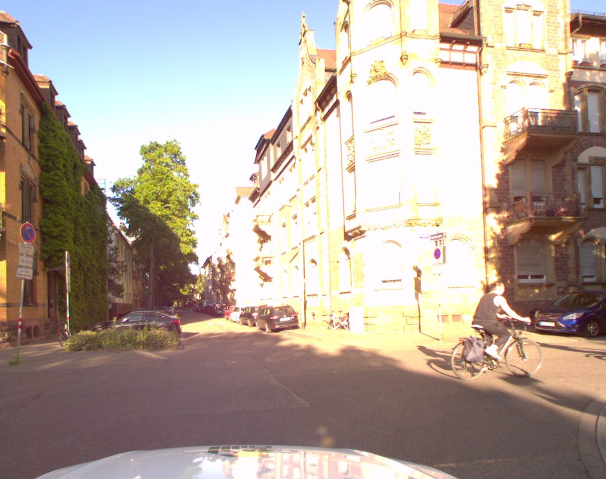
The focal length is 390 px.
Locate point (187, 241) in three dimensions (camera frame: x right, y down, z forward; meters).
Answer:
(-10.84, 0.17, 35.80)

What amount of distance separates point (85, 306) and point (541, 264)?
2602 centimetres

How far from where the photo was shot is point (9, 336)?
1295cm

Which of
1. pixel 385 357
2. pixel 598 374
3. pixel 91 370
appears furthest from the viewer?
pixel 385 357

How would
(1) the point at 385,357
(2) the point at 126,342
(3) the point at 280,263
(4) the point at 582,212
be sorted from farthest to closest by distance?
(3) the point at 280,263 → (4) the point at 582,212 → (2) the point at 126,342 → (1) the point at 385,357

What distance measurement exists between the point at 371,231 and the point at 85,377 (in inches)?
534

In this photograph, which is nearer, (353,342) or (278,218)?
(353,342)

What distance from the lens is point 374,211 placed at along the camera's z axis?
18109 millimetres

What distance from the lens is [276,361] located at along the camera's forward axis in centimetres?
918

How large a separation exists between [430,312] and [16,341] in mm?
16897

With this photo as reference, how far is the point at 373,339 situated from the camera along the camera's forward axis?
15136mm

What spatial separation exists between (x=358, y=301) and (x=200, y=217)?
869 inches

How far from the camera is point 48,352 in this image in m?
11.8

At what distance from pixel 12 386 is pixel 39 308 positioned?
473 inches

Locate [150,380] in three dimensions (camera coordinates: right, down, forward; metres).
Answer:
(-2.92, 2.66, 6.93)

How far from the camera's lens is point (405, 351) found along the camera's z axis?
36.1 feet

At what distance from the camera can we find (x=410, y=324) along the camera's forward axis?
17052 millimetres

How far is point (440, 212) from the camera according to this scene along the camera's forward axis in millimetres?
17901

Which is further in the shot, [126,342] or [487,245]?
[487,245]

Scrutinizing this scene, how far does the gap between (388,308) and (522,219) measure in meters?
6.53

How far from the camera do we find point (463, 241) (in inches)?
739

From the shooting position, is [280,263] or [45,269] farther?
[280,263]

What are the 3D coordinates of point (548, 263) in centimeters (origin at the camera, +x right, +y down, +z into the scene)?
(1071, 124, 1982)
